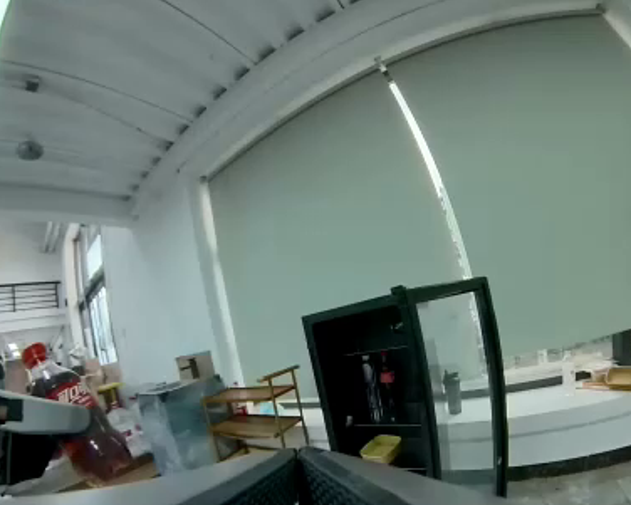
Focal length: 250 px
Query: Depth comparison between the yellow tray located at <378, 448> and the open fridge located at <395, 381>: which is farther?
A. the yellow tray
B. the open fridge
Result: B
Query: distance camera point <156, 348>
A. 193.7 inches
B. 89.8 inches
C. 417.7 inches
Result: B
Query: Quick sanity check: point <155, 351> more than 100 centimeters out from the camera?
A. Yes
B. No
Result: A
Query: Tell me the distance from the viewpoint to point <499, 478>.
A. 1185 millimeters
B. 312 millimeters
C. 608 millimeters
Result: C
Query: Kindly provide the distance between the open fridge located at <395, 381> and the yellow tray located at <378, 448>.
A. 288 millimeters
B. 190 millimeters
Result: A
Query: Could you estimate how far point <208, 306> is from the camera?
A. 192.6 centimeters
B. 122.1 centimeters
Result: A
